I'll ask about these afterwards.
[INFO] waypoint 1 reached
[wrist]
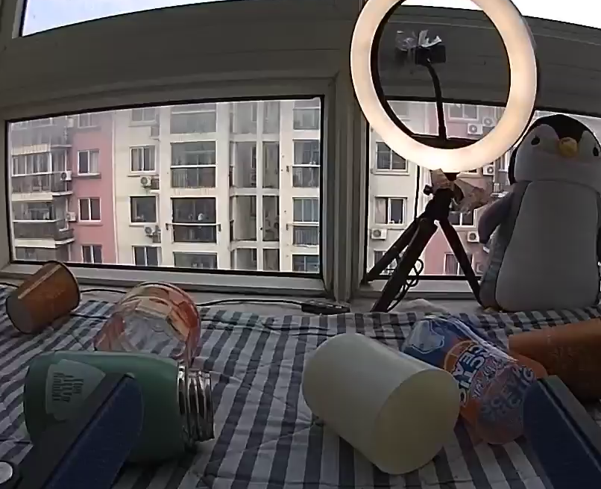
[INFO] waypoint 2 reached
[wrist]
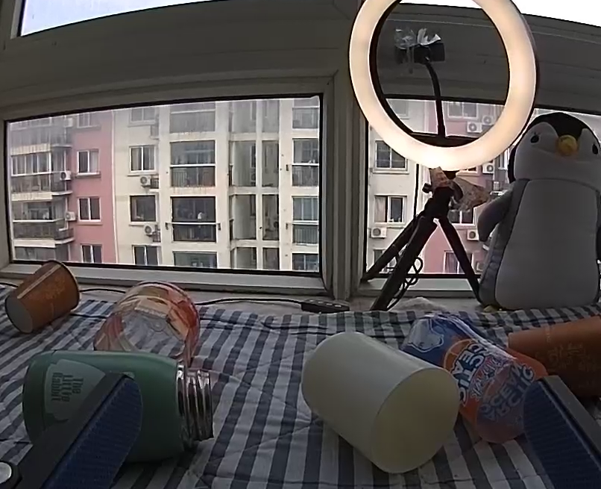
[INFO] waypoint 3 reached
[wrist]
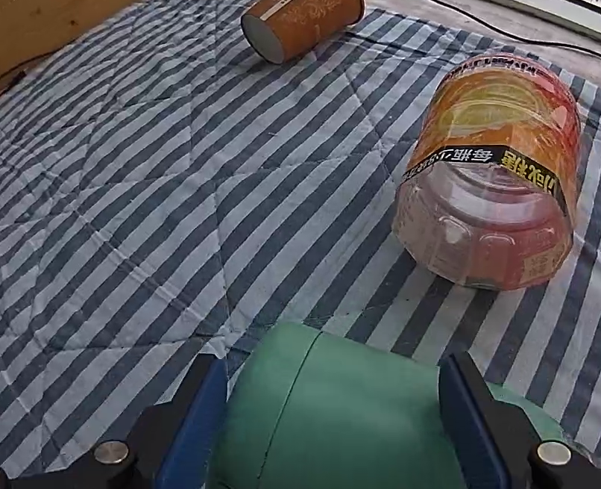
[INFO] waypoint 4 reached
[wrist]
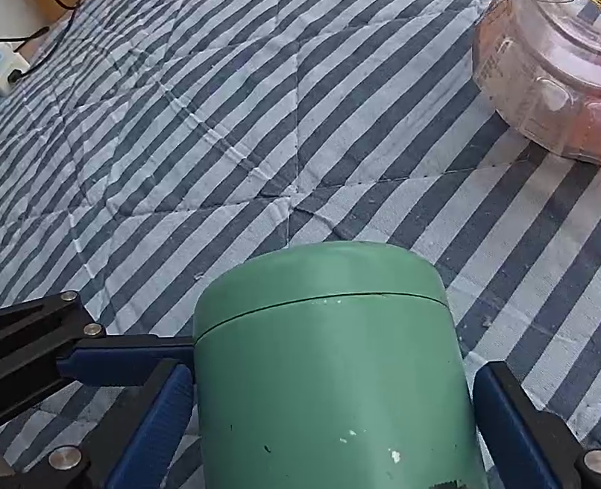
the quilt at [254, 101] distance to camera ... 23.6 cm
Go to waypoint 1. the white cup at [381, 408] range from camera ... 24.4 cm
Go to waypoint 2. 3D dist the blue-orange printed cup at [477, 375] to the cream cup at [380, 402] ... 8.0 cm
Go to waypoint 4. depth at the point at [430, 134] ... 19.0 cm
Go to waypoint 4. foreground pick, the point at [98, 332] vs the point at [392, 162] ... The point at [98, 332]
